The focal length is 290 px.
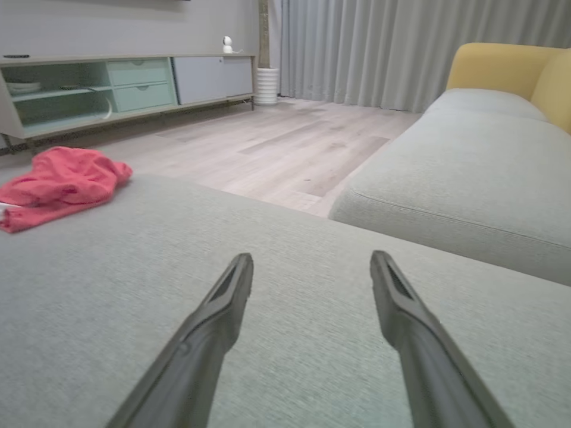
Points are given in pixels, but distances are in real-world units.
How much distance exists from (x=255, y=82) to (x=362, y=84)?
4.188 ft

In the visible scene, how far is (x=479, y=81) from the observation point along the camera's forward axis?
7.321ft

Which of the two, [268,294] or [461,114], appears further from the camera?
[461,114]

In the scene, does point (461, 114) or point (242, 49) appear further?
point (242, 49)

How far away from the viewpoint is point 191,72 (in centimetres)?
235.2

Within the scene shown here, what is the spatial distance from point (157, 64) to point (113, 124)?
0.646m

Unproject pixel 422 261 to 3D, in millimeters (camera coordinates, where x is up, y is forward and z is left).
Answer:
(-48, 281, -137)

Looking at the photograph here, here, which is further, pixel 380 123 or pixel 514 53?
pixel 380 123

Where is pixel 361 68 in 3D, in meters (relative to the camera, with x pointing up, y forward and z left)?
(1.664, 3.416, -0.876)

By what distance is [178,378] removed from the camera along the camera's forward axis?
6.1 centimetres

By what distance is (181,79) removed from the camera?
2.292 m

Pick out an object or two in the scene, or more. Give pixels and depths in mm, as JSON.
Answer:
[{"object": "garment", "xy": [48, 186], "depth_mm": 363}, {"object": "low TV cabinet", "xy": [105, 88], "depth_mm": 1894}]

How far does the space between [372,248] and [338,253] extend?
41 mm

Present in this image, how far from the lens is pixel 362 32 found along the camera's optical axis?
10.699ft

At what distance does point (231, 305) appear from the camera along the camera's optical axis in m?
0.084

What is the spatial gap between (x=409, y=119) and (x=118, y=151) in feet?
8.346

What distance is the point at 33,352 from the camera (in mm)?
190

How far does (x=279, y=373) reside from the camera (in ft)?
0.552
